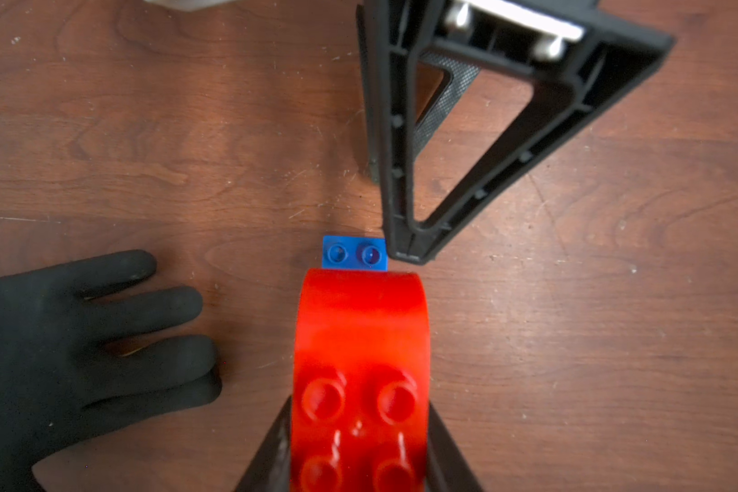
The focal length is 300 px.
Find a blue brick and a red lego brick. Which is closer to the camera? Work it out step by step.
Blue brick: at (354, 254), depth ~ 14.9 cm
Red lego brick: at (359, 348), depth ~ 7.7 cm
Depths: 7.7 < 14.9
Closer: red lego brick
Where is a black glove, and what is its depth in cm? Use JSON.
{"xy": [48, 362], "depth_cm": 16.5}
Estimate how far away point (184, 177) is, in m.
0.192
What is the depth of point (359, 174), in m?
0.187
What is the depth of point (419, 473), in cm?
7.1
